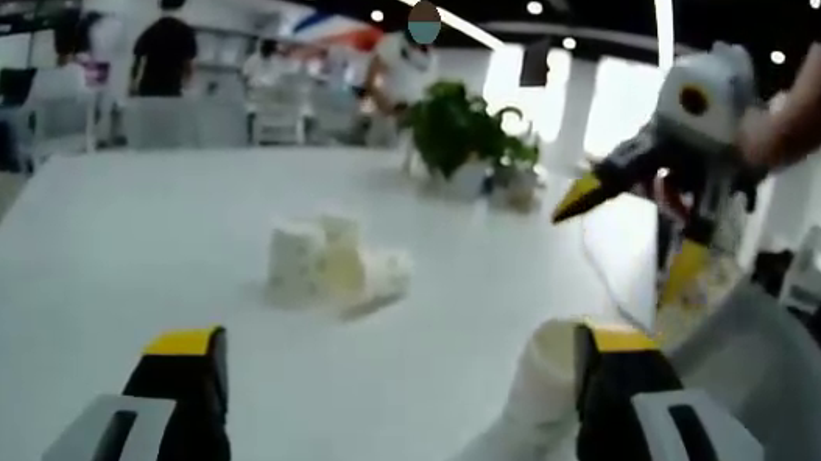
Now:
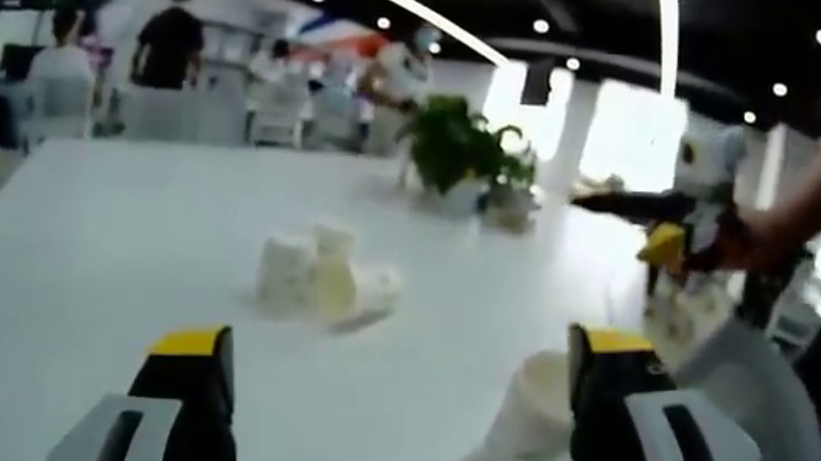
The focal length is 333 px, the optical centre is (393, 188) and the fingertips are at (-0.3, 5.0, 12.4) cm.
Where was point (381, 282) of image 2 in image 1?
[390, 266]
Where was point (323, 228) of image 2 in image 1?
[329, 216]
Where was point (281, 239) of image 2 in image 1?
[288, 228]
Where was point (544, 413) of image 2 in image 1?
[561, 382]
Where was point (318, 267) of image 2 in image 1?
[327, 255]
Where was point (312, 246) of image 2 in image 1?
[319, 234]
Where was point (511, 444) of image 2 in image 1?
[529, 415]
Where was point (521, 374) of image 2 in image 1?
[533, 345]
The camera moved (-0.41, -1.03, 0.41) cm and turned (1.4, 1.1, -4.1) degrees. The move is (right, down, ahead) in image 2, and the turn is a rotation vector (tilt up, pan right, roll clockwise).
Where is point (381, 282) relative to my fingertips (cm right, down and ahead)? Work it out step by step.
In image 1: (390, 266)
Lens distortion: small
Corrected for the turn = (390, 266) rotated by (-1.4, -1.1, 4.1) degrees = (378, 274)
Parallax in y = 274 - 282 = -8 px, too small to triangulate
Depth ~ 34.3 cm
Right of the camera ~ -1.3 cm
Down from the camera ~ 10.0 cm
Offset = (right, down, depth) - fingertips = (-1.3, 10.0, 34.3) - (-0.3, 5.0, 12.4) = (-1.0, 5.0, 21.9) cm
Between the fingers? no
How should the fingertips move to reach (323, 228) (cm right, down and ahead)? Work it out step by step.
In image 1: (329, 216)
Lens distortion: small
Corrected for the turn = (329, 216) rotated by (-1.4, -1.1, 4.1) degrees = (320, 219)
Parallax in y = 219 - 228 = -9 px, too small to triangulate
Depth ~ 37.5 cm
Right of the camera ~ -8.1 cm
Down from the camera ~ 4.5 cm
Offset = (right, down, depth) - fingertips = (-8.1, 4.5, 37.5) - (-0.3, 5.0, 12.4) = (-7.8, -0.5, 25.1) cm
Between the fingers? no
